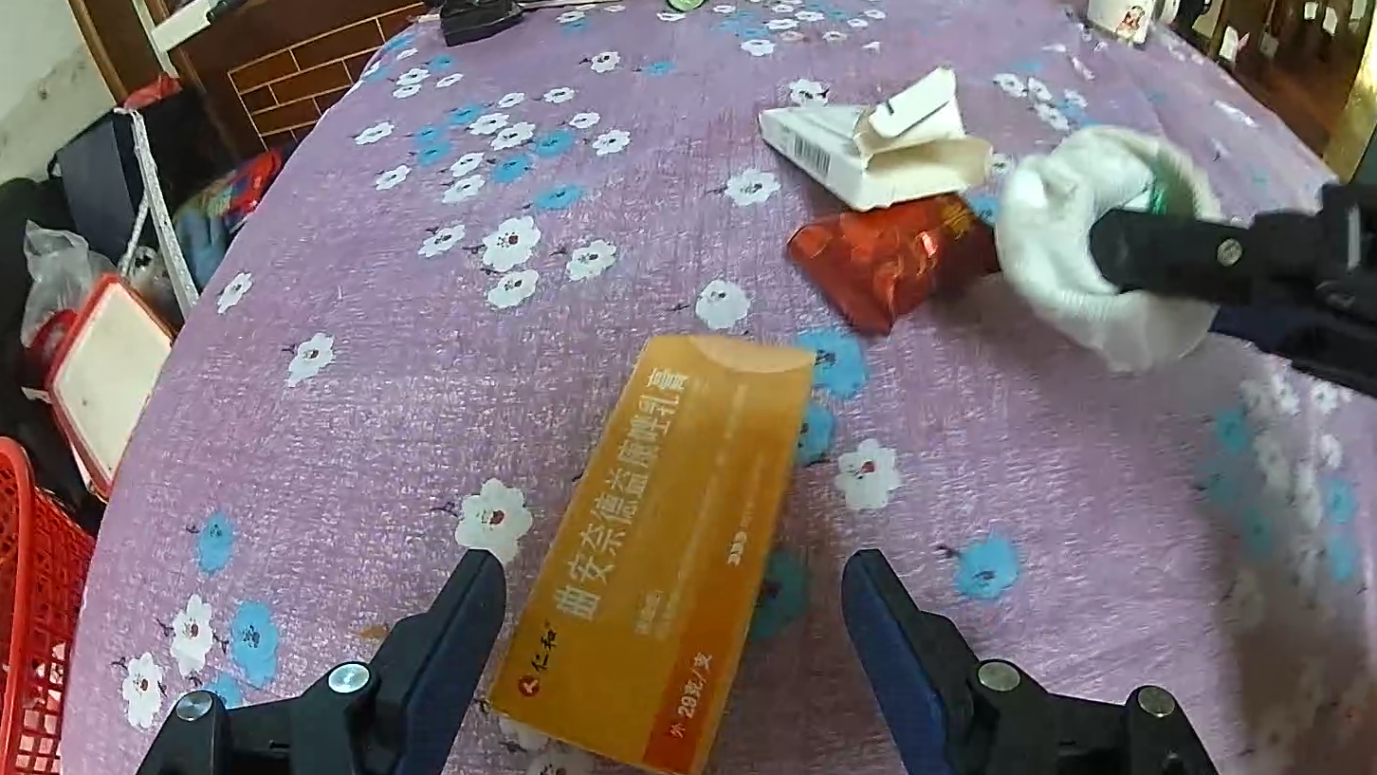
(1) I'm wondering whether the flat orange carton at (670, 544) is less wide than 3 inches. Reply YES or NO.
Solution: YES
